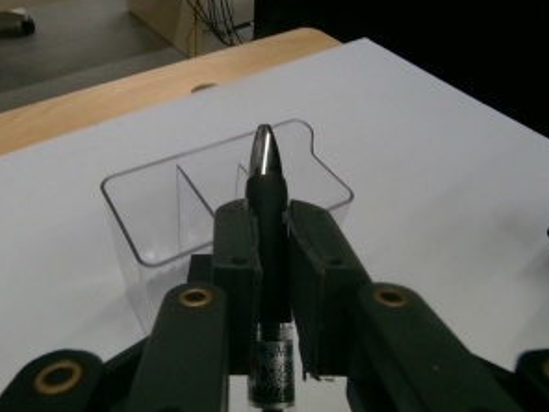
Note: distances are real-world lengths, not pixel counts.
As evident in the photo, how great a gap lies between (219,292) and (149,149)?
12.65 inches

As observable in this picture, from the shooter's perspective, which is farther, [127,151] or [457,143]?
[457,143]

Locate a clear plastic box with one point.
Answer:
(151, 231)

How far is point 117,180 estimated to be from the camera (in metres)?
0.20

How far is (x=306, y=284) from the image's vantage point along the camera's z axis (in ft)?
0.26

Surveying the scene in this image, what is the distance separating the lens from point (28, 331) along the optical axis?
0.766 ft

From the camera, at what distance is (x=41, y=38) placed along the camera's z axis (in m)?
1.62

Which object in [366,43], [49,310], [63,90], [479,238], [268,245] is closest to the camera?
[268,245]

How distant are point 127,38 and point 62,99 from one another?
1502 millimetres

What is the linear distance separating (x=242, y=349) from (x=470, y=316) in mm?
272

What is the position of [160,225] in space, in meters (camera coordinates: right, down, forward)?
(-0.071, 0.012, 0.242)

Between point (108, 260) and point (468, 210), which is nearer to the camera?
point (108, 260)

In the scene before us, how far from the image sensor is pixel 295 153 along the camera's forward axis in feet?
0.85

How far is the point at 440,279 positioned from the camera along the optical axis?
0.32m

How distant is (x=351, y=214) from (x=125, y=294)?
195 mm

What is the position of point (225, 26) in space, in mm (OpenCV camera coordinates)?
(-219, -784, 1756)

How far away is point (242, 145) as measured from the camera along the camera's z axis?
9.51 inches

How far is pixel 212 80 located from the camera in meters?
0.50

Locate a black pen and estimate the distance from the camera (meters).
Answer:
(268,219), 0.095 meters
